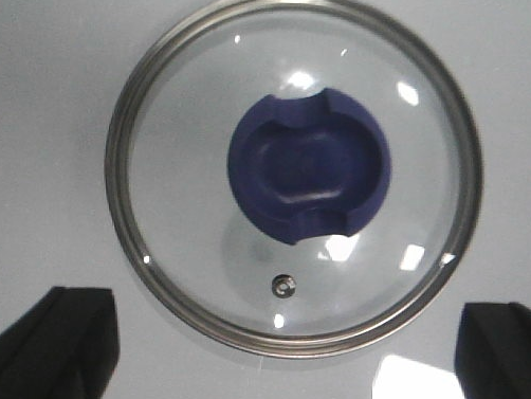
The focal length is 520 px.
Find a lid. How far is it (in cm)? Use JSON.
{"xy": [295, 170], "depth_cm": 19.6}
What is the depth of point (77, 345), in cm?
8.5
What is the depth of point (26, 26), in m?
0.240
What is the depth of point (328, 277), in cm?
25.0
